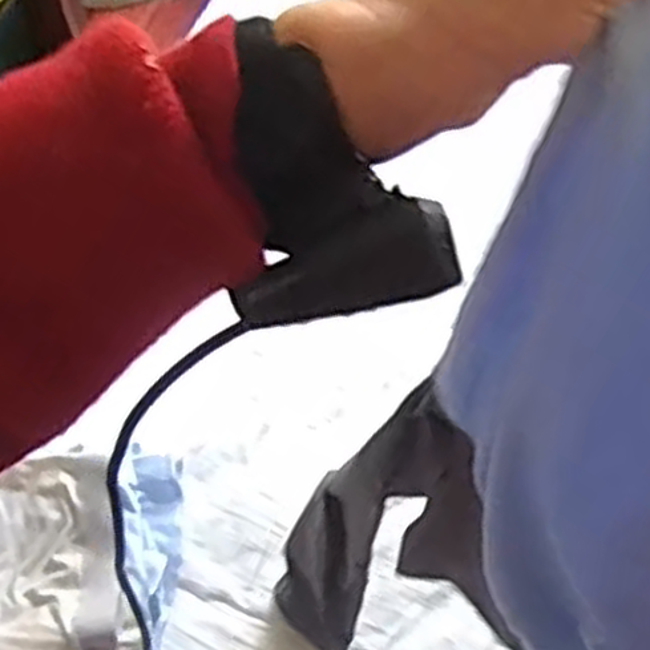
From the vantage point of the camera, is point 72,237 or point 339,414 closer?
point 72,237

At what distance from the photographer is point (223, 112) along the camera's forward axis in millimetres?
280

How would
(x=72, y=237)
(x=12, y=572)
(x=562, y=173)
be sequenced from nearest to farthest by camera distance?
(x=72, y=237) → (x=562, y=173) → (x=12, y=572)

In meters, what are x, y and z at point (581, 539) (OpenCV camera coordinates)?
(0.135, 0.112, 0.505)

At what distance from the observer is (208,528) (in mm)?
928

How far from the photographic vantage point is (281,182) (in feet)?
0.98

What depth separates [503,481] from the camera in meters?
0.52

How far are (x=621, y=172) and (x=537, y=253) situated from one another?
0.06 meters

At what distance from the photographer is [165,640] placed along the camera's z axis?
0.86 m

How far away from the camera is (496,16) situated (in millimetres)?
286

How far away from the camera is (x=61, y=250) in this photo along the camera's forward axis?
0.988ft

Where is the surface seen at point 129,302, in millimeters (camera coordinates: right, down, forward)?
(-60, -6, 314)

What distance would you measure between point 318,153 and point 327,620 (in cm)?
59.7

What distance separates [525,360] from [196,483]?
0.57m

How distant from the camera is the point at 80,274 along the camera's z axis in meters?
0.30

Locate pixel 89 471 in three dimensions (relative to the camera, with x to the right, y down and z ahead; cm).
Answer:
(-21.1, 13.3, 89.3)

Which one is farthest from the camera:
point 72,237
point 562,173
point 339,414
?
point 339,414

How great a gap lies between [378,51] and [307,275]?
0.07m

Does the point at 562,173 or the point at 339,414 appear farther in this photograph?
the point at 339,414

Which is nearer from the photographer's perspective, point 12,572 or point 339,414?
point 12,572

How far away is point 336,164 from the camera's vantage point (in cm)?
30.0

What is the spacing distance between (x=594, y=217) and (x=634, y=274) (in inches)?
1.14

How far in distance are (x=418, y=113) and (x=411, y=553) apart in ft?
1.46
